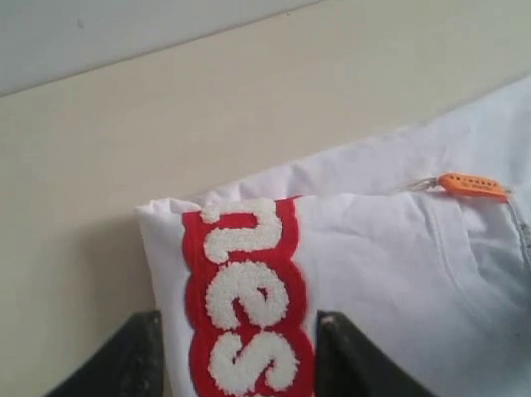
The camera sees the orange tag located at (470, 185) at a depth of 31.9 cm.
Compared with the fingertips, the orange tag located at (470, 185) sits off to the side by 14.9 cm to the right.
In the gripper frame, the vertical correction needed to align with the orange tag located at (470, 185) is 2.1 cm down.
